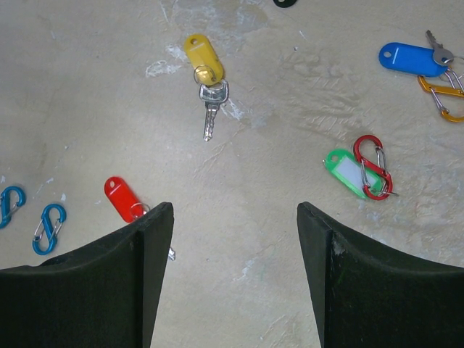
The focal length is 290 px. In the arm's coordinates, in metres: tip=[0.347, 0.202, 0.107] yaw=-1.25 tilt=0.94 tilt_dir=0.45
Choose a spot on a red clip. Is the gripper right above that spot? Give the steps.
Red clip: pixel (379, 170)
Where the gripper would land: (255, 200)
Gap right in the image: about 0.097 m
Gap up in the image: about 0.023 m
Image right, in the arm's axes = (cos(yaw), sin(yaw)) = (cos(-1.25), sin(-1.25)) = (0.315, -0.949)
Image up, in the arm's axes = (-sin(yaw), cos(yaw)) = (0.949, 0.315)
Move = gap right * image right + gap up * image up = 0.097 * (0.315, -0.949) + 0.023 * (0.949, 0.315) = (0.052, -0.085) m
Goal = tip + move = (0.347, 0.202) + (0.052, -0.085) = (0.399, 0.117) m
Distance to move = sqrt(0.052^2 + (-0.085)^2) = 0.100 m
Lined up (within 0.02 m)? 0.100 >= 0.02, so no
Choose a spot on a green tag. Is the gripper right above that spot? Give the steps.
Green tag: pixel (341, 162)
Where the gripper would land: (255, 200)
Gap right in the image: about 0.069 m
Gap up in the image: about 0.030 m
Image right, in the arm's axes = (cos(yaw), sin(yaw)) = (cos(-1.25), sin(-1.25)) = (0.315, -0.949)
Image up, in the arm's axes = (-sin(yaw), cos(yaw)) = (0.949, 0.315)
Move = gap right * image right + gap up * image up = 0.069 * (0.315, -0.949) + 0.030 * (0.949, 0.315) = (0.050, -0.056) m
Goal = tip + move = (0.347, 0.202) + (0.050, -0.056) = (0.397, 0.146) m
Distance to move = sqrt(0.050^2 + (-0.056)^2) = 0.075 m
Lined up (within 0.02 m)? 0.075 >= 0.02, so no
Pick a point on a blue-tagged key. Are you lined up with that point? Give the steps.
Blue-tagged key: pixel (400, 57)
Where the gripper would land: (255, 200)
Gap right in the image: about 0.114 m
Gap up in the image: about 0.110 m
Image right, in the arm's axes = (cos(yaw), sin(yaw)) = (cos(-1.25), sin(-1.25)) = (0.315, -0.949)
Image up, in the arm's axes = (-sin(yaw), cos(yaw)) = (0.949, 0.315)
Move = gap right * image right + gap up * image up = 0.114 * (0.315, -0.949) + 0.110 * (0.949, 0.315) = (0.140, -0.074) m
Goal = tip + move = (0.347, 0.202) + (0.140, -0.074) = (0.487, 0.128) m
Distance to move = sqrt(0.140^2 + (-0.074)^2) = 0.158 m
Lined up (within 0.02 m)? 0.158 >= 0.02, so no
